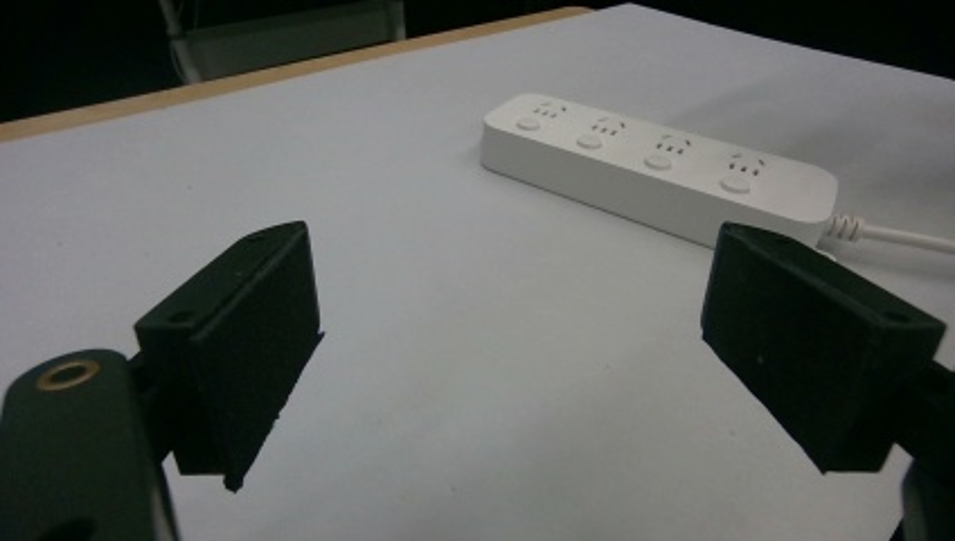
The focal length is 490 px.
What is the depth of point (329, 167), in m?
0.34
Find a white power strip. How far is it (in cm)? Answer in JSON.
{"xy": [681, 181], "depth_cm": 26.5}
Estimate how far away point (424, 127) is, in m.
0.39
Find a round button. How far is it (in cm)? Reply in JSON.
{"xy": [735, 185], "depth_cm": 25.9}
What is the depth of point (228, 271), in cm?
8.0
